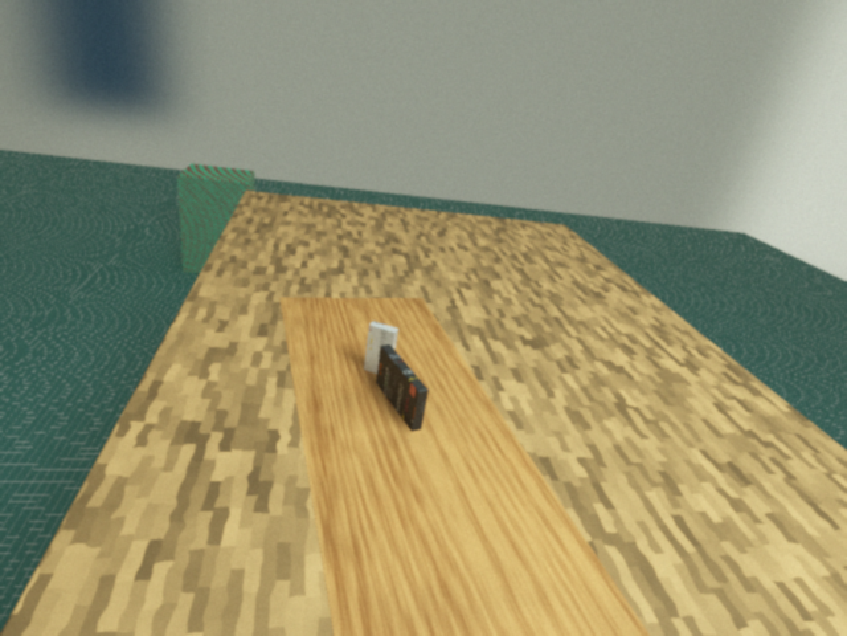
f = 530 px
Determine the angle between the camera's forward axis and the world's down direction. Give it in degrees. 64
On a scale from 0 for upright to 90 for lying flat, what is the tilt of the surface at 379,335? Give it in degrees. 1
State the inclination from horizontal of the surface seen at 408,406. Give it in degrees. 90
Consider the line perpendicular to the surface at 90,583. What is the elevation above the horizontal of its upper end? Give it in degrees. 90
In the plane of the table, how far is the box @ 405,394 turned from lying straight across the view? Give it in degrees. 62
